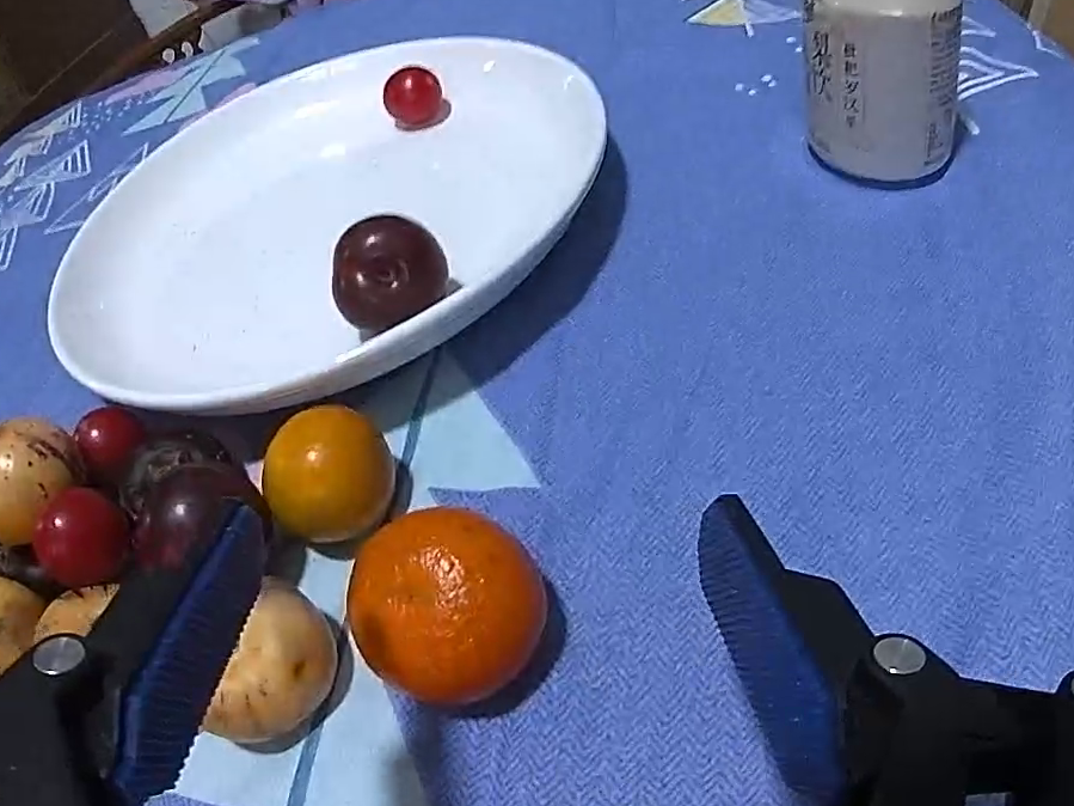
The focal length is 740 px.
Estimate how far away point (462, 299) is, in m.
0.217
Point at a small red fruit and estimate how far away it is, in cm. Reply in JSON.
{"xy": [84, 545], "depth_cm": 18.1}
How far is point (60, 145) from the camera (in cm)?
57.8
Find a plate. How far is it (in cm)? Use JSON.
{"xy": [190, 297], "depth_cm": 31.1}
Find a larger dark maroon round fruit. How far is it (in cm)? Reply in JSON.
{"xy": [390, 264], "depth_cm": 23.2}
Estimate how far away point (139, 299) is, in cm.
31.7
